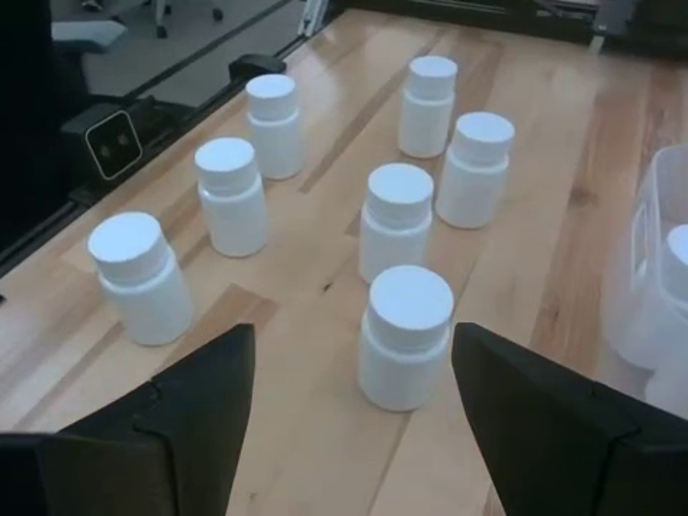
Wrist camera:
The distance separating the surface at (532, 132) and the upright bottle at (404, 334) is roughly 30.4 centimeters.
Comparing how far the upright bottle at (404, 334) and the surface at (629, 251) are from the camera, the farther is the surface at (629, 251).
The scene depth at the surface at (546, 463) is 7.3 centimeters.
The camera sees the surface at (158, 58) at a depth of 244.7 centimeters.
In the real scene, the surface at (546, 463) and the surface at (629, 251) are separated by 22.0 centimeters, point to point.
The distance from the camera to the surface at (532, 132) comes out to 42.3 centimeters.
Checking the surface at (179, 367) against the surface at (141, 30), the farther from the camera turns out to be the surface at (141, 30).
